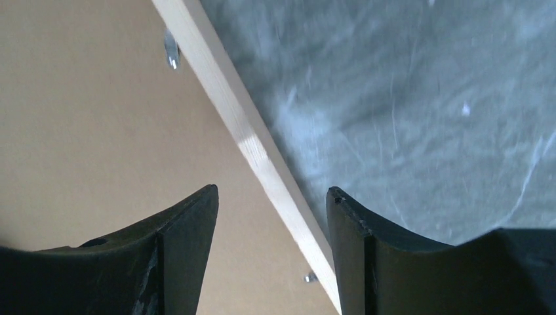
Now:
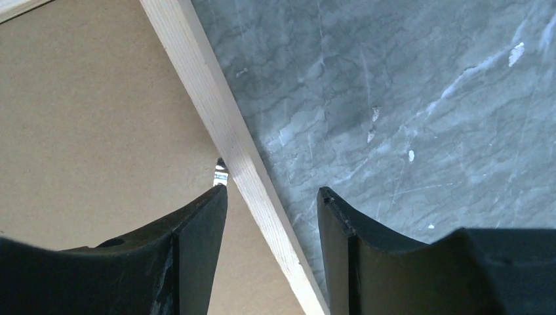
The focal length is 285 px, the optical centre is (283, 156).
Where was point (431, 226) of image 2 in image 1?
[465, 110]
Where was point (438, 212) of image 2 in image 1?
[474, 87]
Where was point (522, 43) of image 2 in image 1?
out of view
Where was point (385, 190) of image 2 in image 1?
[399, 51]
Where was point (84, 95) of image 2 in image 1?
out of view
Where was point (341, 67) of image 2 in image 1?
out of view
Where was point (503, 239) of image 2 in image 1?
on the gripper
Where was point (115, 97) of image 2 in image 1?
out of view
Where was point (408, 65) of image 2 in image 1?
out of view
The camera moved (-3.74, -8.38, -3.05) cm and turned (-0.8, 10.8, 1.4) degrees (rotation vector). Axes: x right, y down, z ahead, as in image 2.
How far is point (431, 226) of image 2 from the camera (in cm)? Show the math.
In image 1: (465, 110)
Lens distortion: small
Without the rotation = (465, 110) rotated by (0.8, -10.8, -1.4) degrees = (396, 107)
Shift in y = 107 - 226 = -119 px
Pixels from centre = 107 - 156 = -49 px
Depth = (focal length * move down - pixels from centre * move ahead) / shift = (285 * (-8.38) - (-49) * (-3.05)) / (-119) = (-2388.3 - 149.45) / (-119) = -2537.75 / (-119) = 21.3 cm
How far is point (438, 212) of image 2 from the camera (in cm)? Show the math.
In image 1: (474, 87)
Lens distortion: small
Without the rotation = (474, 87) rotated by (0.8, -10.8, -1.4) degrees = (403, 86)
Shift in y = 86 - 212 = -126 px
Pixels from centre = 86 - 156 = -70 px
Depth = (focal length * move down - pixels from centre * move ahead) / shift = (285 * (-8.38) - (-70) * (-3.05)) / (-126) = (-2388.3 - 213.5) / (-126) = -2601.8 / (-126) = 20.6 cm
